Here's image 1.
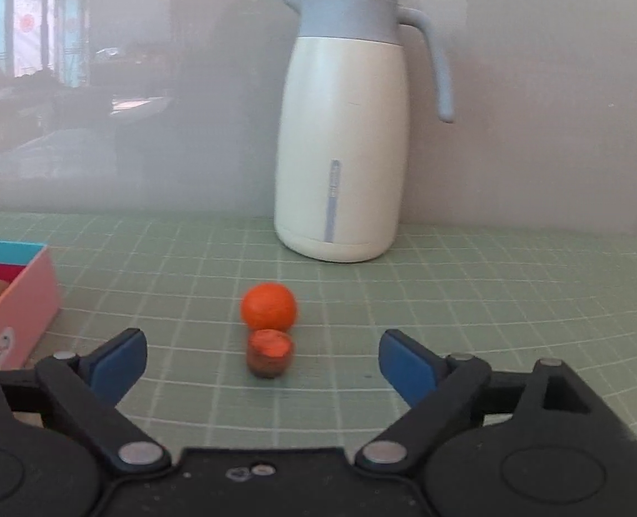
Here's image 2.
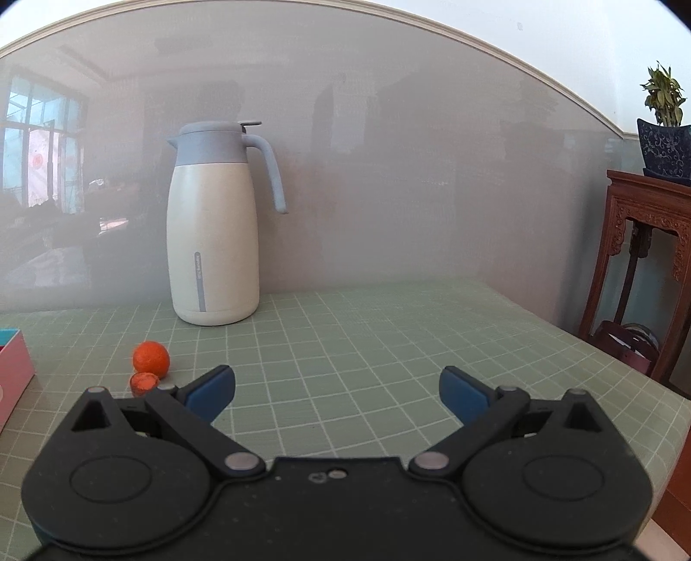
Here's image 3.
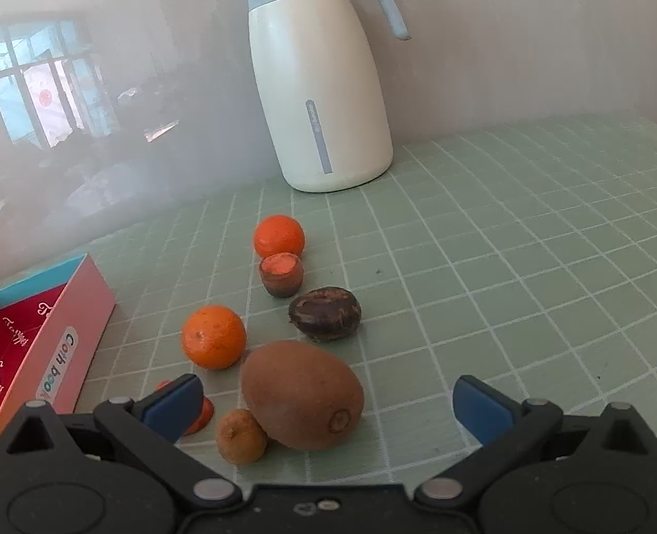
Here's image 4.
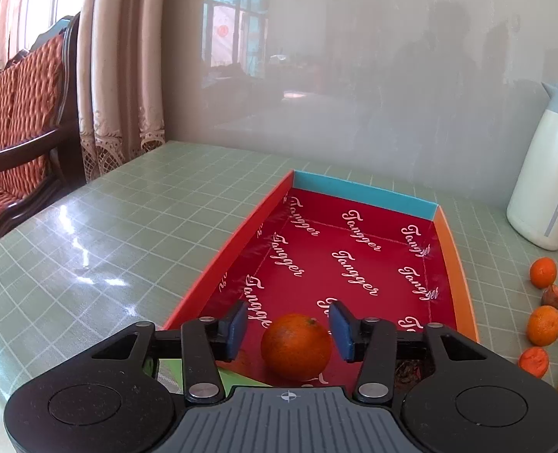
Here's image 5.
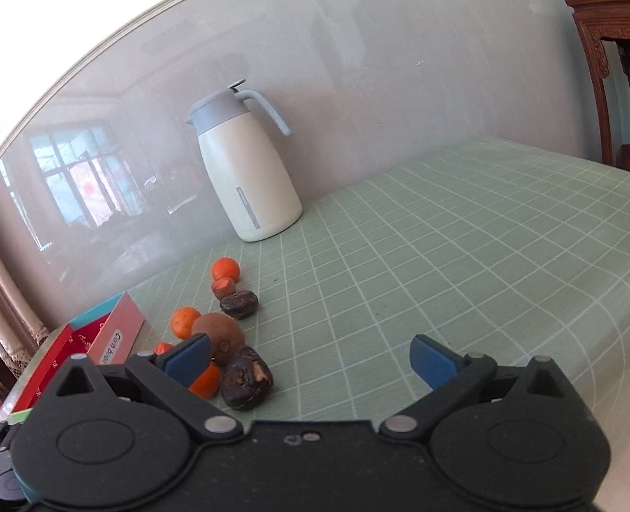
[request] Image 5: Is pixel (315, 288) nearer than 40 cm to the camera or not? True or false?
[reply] true
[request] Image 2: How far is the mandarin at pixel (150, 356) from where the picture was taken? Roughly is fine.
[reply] The mandarin at pixel (150, 356) sits about 27 cm away.
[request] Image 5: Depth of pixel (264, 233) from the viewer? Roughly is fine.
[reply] The camera is 50 cm from pixel (264, 233).
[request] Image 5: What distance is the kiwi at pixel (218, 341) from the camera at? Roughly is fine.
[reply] Looks like 25 cm.
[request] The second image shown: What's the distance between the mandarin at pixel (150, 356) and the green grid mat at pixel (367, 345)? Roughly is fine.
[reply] approx 24 cm
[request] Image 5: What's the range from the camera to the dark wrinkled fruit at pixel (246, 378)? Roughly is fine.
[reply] Approximately 21 cm.
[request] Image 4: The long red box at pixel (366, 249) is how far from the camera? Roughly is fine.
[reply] Estimated at 29 cm.
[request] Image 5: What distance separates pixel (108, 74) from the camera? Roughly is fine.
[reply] About 46 cm from the camera.
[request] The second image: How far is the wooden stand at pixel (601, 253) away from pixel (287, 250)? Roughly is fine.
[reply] It comes to 78 cm.
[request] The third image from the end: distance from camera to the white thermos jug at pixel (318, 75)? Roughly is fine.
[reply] Depth: 33 cm.
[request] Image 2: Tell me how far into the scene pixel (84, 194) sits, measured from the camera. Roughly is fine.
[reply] Around 39 cm.
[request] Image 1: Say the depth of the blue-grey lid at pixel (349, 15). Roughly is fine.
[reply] The camera is 31 cm from the blue-grey lid at pixel (349, 15).
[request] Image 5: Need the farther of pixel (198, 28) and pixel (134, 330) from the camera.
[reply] Pixel (198, 28), I'd say.
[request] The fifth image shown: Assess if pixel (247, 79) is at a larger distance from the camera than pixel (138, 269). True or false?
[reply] false
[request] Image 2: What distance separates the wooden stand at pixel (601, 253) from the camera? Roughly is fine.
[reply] Depth: 63 cm.
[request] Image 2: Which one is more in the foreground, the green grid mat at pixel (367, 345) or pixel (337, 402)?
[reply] That would be pixel (337, 402).
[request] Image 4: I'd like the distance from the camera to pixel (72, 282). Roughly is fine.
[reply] About 21 cm from the camera.
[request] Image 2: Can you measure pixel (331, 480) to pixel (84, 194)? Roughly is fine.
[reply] approx 57 cm
